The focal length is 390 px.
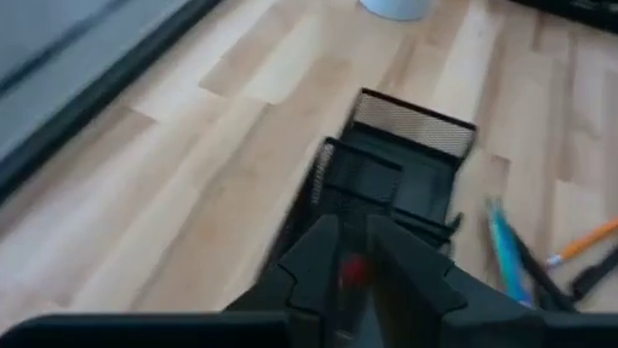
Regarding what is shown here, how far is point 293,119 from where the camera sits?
373 millimetres

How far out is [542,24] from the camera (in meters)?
0.481

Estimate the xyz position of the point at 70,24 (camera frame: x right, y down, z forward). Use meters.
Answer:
(-1.066, -0.668, 1.749)

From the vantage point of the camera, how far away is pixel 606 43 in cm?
47.1

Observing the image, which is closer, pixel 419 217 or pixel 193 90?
pixel 419 217

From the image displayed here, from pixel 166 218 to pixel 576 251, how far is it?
1.080 ft

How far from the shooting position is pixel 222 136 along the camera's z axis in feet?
1.171

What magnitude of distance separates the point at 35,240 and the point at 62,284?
0.044m

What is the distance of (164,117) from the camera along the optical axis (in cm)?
36.5

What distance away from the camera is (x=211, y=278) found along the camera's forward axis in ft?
0.944

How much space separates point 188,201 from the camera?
31.9 cm

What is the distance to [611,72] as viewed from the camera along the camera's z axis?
0.442 meters

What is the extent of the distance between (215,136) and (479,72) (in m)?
0.293

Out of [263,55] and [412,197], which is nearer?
[412,197]

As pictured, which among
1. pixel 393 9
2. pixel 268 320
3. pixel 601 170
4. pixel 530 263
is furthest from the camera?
pixel 393 9

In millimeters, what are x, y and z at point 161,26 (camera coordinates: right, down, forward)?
(-157, -158, 417)

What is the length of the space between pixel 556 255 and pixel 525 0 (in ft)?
1.171

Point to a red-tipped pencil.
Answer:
(353, 269)
